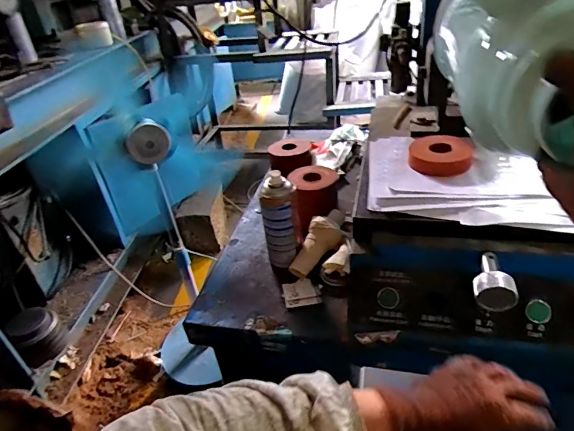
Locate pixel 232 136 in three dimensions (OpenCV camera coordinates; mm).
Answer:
(-386, -562, 2850)

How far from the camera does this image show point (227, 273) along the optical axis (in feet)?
2.461

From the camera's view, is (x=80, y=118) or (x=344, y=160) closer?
(x=344, y=160)

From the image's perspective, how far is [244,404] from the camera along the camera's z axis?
0.333m

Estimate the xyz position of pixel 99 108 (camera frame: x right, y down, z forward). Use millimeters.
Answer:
(-654, -372, 1397)

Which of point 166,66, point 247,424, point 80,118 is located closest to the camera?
point 247,424

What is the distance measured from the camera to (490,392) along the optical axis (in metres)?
0.354

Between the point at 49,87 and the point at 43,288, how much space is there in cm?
74.5

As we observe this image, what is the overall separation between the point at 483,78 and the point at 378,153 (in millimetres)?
388

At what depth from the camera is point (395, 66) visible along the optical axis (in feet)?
3.057

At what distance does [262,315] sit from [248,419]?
1.049ft

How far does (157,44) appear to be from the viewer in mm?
1785

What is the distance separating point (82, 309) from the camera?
134.5cm

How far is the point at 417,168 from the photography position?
64.7 centimetres

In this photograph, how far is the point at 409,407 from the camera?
33.9 centimetres

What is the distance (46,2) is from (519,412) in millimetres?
1699

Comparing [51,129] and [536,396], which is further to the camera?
[51,129]

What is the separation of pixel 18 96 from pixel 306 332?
95.0cm

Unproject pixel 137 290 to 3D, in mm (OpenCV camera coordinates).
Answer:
(-634, 320, 1700)

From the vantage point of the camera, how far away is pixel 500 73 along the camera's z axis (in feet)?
0.987

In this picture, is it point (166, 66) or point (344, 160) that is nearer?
point (344, 160)

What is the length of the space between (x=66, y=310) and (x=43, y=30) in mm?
957

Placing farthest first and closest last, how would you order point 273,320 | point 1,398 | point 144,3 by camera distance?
point 144,3, point 1,398, point 273,320
